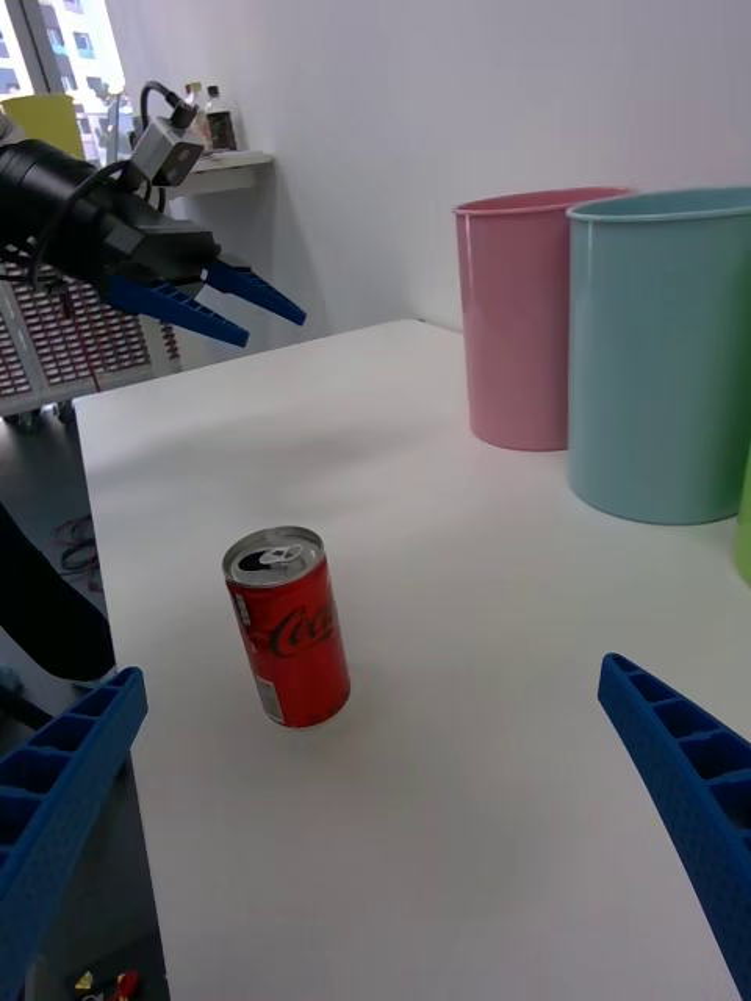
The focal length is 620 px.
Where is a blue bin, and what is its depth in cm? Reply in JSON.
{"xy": [661, 387], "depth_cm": 41.7}
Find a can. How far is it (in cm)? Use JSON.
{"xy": [282, 599], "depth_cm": 29.3}
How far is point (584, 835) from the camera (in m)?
0.27
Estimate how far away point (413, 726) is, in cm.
33.0
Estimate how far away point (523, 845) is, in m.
0.27
